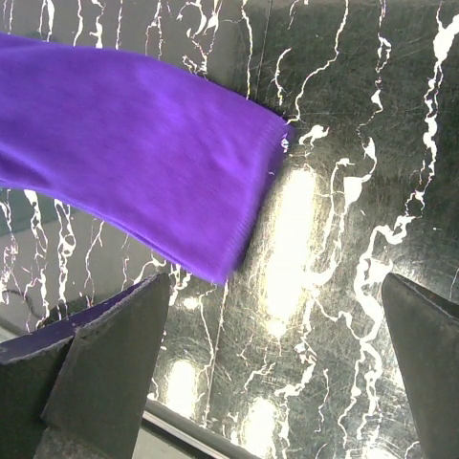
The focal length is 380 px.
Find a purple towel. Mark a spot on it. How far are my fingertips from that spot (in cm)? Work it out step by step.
Where the fingertips would meet: at (274, 282), depth ≈ 14.9 cm
Purple towel: at (119, 134), depth ≈ 29.5 cm
Ahead = object depth - fingertip depth = 29.5 - 14.9 = 14.6 cm
Right of the fingertips ≈ -12.5 cm
Down from the fingertips ≈ -9.8 cm
Straight-line distance = √(ahead² + right² + down²) = √(14.6² + (-12.5)² + (-9.8)²) = 21.6 cm
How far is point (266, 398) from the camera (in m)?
0.33
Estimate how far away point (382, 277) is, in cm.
26.8
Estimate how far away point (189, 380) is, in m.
0.36
